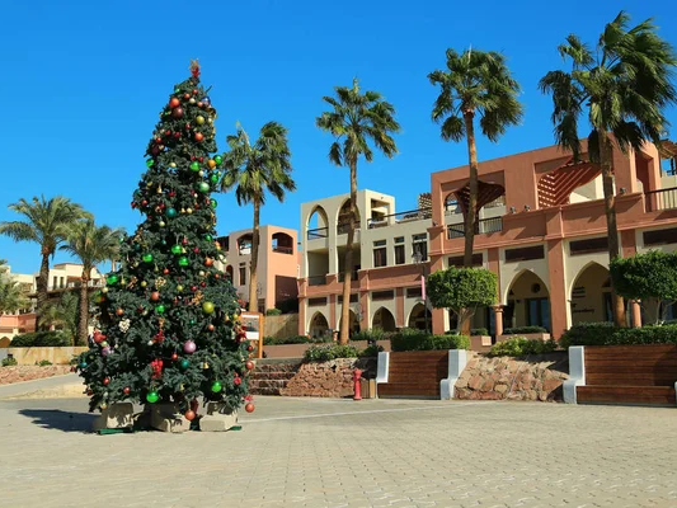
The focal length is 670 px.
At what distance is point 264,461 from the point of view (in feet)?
27.7

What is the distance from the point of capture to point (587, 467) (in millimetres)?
7680

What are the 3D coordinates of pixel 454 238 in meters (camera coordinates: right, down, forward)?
(6.13, -0.84, 35.48)

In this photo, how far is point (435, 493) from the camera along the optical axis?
20.4 feet

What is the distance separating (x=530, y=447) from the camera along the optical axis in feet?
31.5

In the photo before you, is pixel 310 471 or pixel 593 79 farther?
pixel 593 79

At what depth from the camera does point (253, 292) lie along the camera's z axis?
1389 inches

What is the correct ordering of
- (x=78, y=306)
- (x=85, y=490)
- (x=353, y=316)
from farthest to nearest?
(x=78, y=306) → (x=353, y=316) → (x=85, y=490)

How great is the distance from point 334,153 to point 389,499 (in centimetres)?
2816

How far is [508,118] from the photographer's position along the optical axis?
26504 mm

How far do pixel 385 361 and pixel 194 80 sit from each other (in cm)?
1440

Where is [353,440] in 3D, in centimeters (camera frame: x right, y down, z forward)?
(25, 308, 1103)

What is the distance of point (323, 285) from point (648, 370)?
27184 millimetres

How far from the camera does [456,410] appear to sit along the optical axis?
56.3 ft

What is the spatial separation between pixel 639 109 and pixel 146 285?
1663 centimetres

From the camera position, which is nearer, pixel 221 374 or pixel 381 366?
pixel 221 374

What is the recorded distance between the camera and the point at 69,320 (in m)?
48.3

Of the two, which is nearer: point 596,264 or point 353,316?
point 596,264

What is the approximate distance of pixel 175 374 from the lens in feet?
38.3

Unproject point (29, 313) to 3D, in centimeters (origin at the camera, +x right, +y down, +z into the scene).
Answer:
(-3342, 639, 7165)

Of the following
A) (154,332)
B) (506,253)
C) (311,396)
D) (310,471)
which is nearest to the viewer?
(310,471)

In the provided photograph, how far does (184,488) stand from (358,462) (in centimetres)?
253

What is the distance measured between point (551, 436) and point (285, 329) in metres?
35.4
